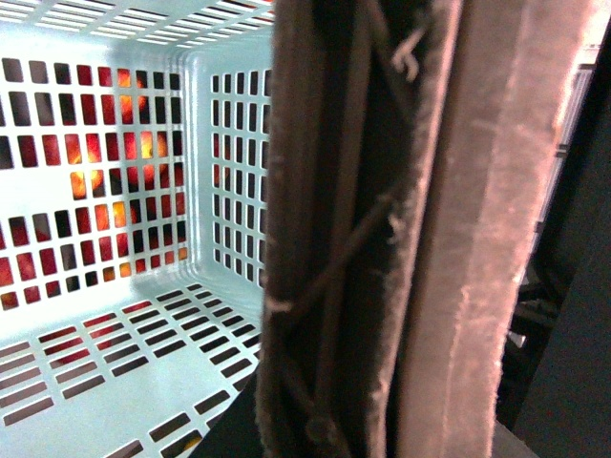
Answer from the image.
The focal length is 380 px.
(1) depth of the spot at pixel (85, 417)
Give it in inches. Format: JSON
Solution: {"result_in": 8.9}
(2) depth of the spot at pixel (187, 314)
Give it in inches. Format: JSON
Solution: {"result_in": 12.7}
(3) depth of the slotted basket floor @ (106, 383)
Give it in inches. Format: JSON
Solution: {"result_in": 9.9}
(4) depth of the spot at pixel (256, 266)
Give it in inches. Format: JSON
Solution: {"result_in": 13.4}
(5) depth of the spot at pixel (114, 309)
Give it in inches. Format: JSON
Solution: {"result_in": 12.8}
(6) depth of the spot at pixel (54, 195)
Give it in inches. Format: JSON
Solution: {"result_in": 10.9}
